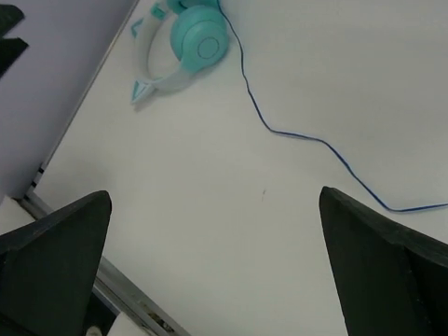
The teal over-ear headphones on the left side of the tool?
Yes.

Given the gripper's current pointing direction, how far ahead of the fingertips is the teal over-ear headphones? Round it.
36 centimeters.

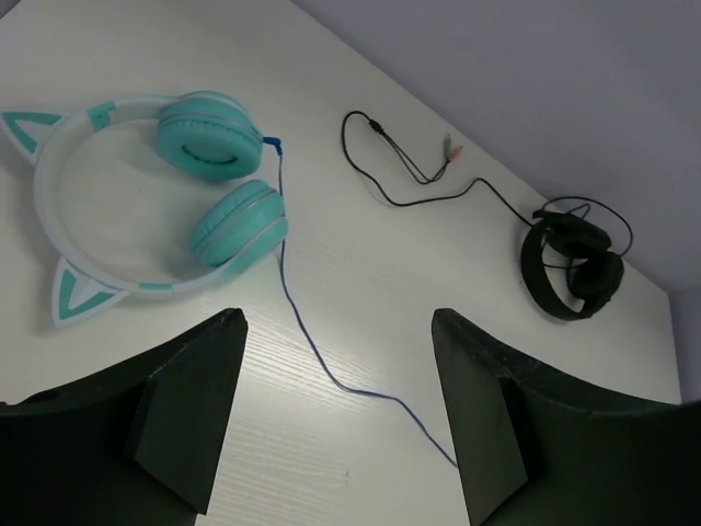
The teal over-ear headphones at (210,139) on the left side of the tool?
Yes.

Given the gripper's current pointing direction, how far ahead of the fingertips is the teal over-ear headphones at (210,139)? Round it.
22 centimeters.

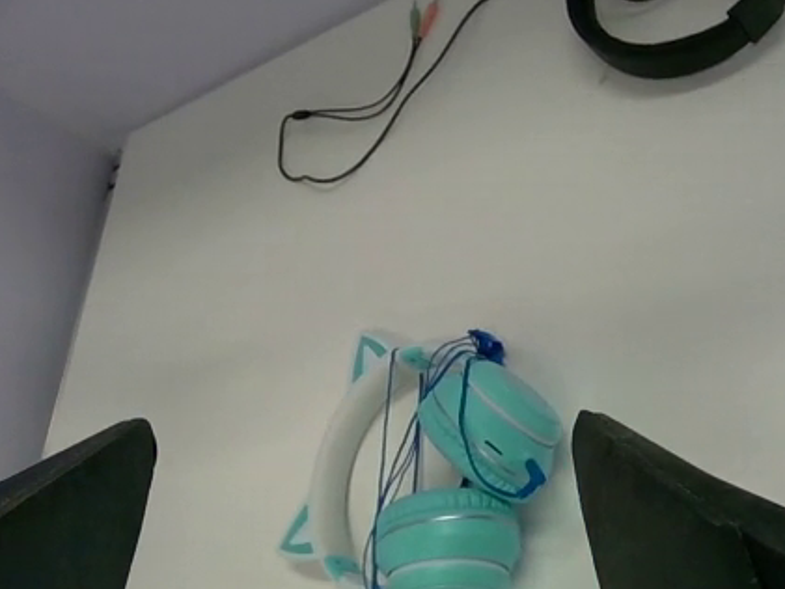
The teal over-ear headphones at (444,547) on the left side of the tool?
No.

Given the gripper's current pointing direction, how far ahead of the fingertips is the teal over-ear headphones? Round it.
8 centimeters.

